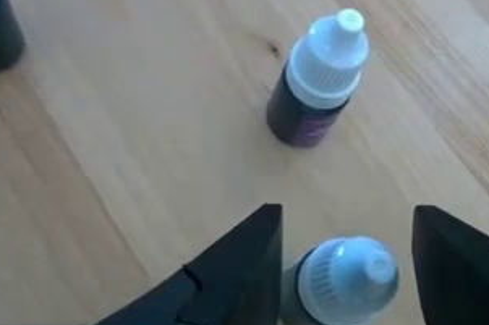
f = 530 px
the white-capped dropper bottle at pixel x=319, y=80 camera distance (m) = 0.120
the white-capped dropper bottle at pixel x=319, y=80 breadth (m) = 0.017
